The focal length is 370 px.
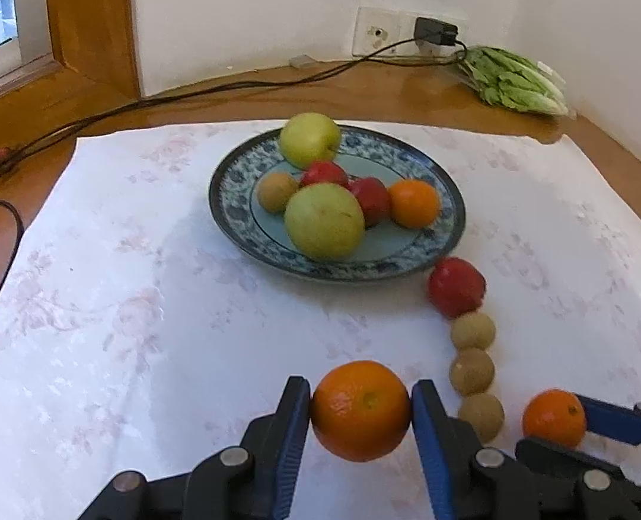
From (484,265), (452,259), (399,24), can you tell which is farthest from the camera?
(399,24)

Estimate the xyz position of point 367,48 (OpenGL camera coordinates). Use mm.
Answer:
(67, 351, -525)

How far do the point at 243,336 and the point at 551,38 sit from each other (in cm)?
82.2

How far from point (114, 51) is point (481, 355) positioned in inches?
18.56

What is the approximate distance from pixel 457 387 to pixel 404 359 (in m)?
0.032

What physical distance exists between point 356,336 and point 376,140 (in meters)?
0.185

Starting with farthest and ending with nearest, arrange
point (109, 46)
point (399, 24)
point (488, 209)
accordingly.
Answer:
point (399, 24) → point (109, 46) → point (488, 209)

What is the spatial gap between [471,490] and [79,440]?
17.1 cm

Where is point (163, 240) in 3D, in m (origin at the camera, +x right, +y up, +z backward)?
(-0.103, 0.014, -0.223)

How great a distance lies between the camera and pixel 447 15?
0.546 metres

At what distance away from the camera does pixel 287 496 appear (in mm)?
75

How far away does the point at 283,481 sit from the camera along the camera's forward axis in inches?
2.96

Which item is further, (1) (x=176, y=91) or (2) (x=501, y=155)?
(1) (x=176, y=91)

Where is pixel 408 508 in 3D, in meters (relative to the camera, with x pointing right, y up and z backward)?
(0.036, -0.107, -0.128)

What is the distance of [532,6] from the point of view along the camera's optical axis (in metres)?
0.551

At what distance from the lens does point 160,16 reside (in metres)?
0.341

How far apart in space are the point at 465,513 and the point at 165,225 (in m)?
0.233

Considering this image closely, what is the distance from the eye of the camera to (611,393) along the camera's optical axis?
16.7cm

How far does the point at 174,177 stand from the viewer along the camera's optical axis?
27.0 centimetres

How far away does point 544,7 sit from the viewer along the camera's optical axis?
0.528 metres

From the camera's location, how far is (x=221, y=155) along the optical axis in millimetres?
296

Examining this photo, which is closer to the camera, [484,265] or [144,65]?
[484,265]

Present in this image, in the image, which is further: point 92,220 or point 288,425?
point 92,220
